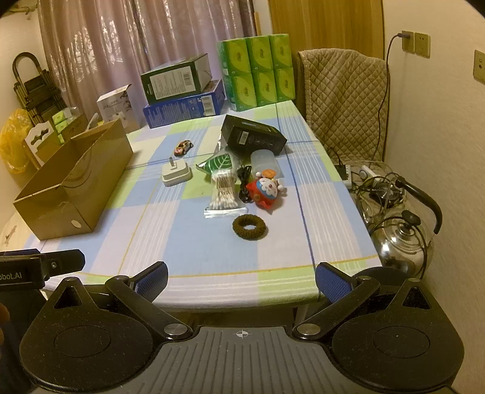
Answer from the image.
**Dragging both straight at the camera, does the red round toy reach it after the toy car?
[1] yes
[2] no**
[2]

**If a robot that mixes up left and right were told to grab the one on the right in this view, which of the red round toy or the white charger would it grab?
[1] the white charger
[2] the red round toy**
[1]

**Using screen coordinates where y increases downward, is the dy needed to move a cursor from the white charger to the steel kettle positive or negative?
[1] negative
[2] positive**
[2]

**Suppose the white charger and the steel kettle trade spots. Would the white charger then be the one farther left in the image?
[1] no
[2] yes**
[1]

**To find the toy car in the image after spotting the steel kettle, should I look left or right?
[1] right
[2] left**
[2]

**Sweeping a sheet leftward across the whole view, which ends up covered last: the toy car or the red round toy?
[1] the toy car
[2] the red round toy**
[1]

